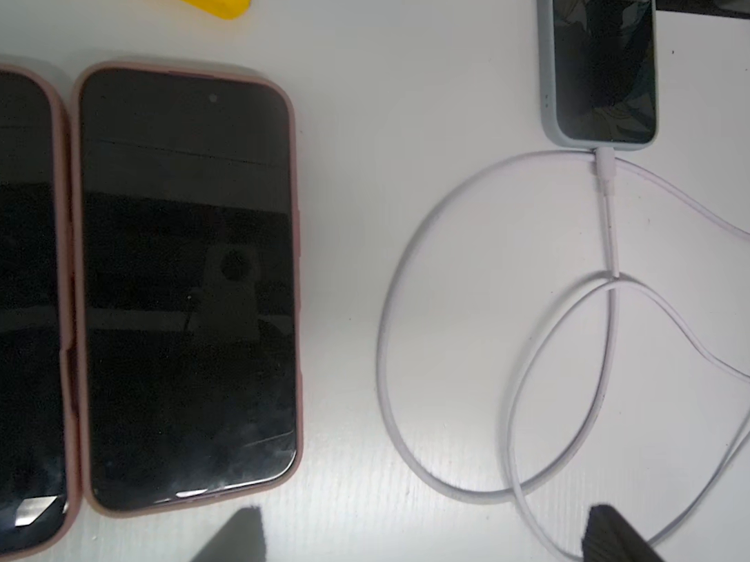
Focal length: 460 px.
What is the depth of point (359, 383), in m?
0.205
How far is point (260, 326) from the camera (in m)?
0.180
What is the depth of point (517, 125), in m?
0.240
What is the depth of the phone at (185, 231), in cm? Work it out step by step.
Real size ~ 14.9 cm
Edges: (182, 72), (191, 502)
Apparent size = sqrt((191 - 182)**2 + (502 - 72)**2) = 430 px
Distance = focal length * real size / apparent size = 460 * 14.9 / 430 = 15.9 cm
